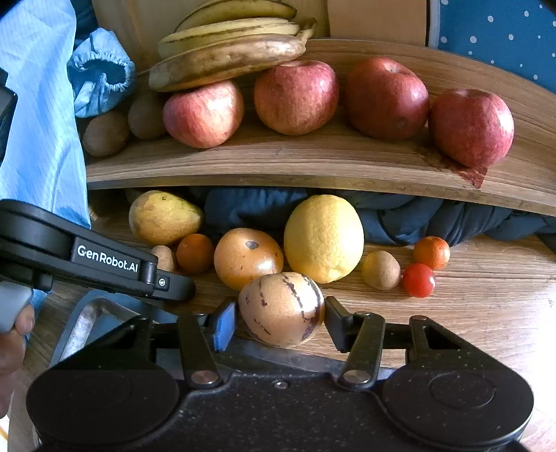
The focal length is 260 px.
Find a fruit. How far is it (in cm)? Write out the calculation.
Position in the image: (323, 234)
Edges: (323, 194), (323, 282)
Span in the image = 282 − 194 = 88 px
Real span ≈ 6.0 cm
Depth = focal length × real span / span in the image = 260 × 6.0 / 88 = 17.7 cm
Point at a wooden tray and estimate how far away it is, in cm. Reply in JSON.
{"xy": [334, 156], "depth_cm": 17.8}
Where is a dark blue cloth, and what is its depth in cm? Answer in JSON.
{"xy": [400, 220], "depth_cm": 19.1}
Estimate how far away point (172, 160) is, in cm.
20.7
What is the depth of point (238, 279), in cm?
17.2
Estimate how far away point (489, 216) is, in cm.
16.4
